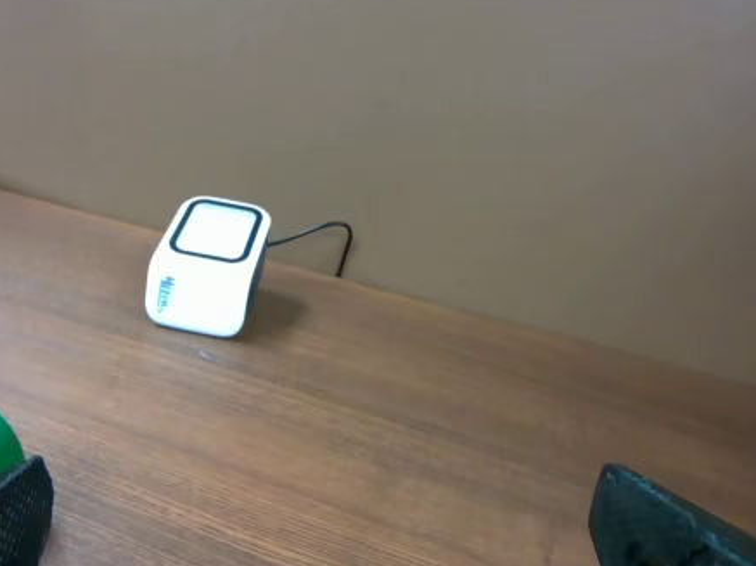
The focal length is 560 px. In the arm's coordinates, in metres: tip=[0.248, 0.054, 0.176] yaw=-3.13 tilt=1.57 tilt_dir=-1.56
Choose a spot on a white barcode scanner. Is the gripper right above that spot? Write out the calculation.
White barcode scanner: pixel (208, 270)
Where the gripper would land: below the image
Gap right in the image ~ -0.079 m
Gap up in the image ~ 0.369 m
Image right, in the arm's axes = (cos(yaw), sin(yaw)) = (cos(-3.13), sin(-3.13)) = (-1.000, -0.012)
Image up, in the arm's axes = (-sin(yaw), cos(yaw)) = (0.012, -1.000)
Move = gap right * image right + gap up * image up = -0.079 * (-1.000, -0.012) + 0.369 * (0.012, -1.000) = (0.083, -0.368) m
New position = tip + move = (0.248, 0.054) + (0.083, -0.368) = (0.331, -0.314) m
Length of the move = sqrt(0.083**2 + (-0.368)**2) = 0.377 m
Lined up (within 0.02 m)? 0.377 >= 0.02, so no
